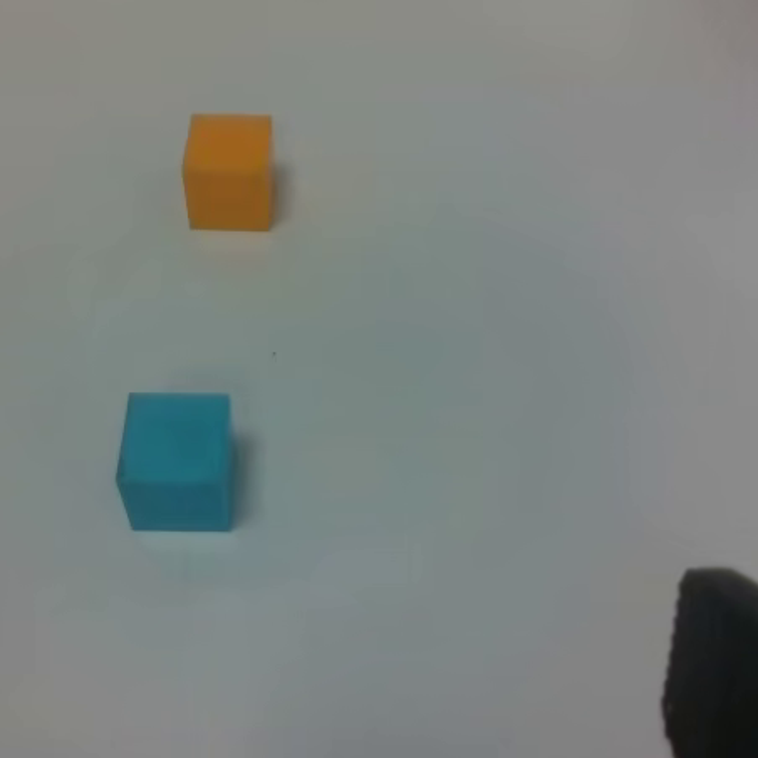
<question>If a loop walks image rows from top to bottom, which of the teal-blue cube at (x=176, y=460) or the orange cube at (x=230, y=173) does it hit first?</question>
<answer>The orange cube</answer>
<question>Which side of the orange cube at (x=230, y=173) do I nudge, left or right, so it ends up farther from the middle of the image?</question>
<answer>Right</answer>
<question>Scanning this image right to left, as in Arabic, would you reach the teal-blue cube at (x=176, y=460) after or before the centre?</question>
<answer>After</answer>
